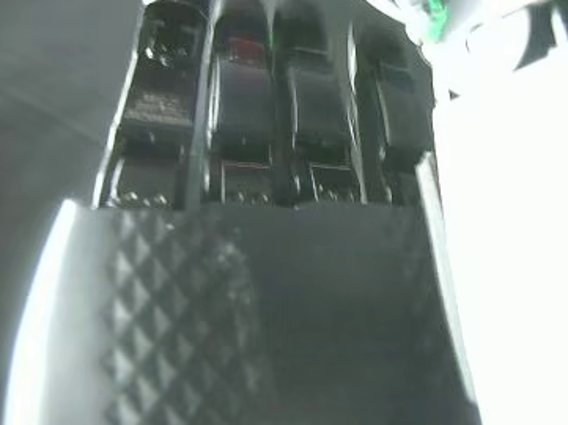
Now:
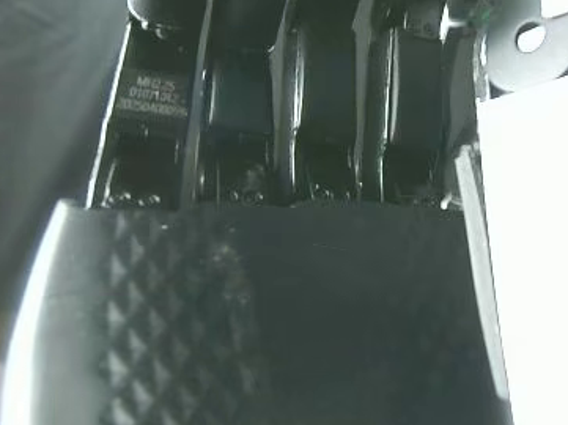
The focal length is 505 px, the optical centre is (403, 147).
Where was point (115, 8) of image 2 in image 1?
hidden
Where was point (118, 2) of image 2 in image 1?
hidden
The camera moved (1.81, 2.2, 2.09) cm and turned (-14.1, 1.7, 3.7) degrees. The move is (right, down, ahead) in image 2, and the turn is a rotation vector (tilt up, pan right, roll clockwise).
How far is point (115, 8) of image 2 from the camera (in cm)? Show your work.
In image 1: hidden, so can't triangulate
Estimated depth ≈ 64.2 cm
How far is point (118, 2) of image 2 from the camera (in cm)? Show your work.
In image 1: hidden, so can't triangulate
Estimated depth ≈ 64.1 cm
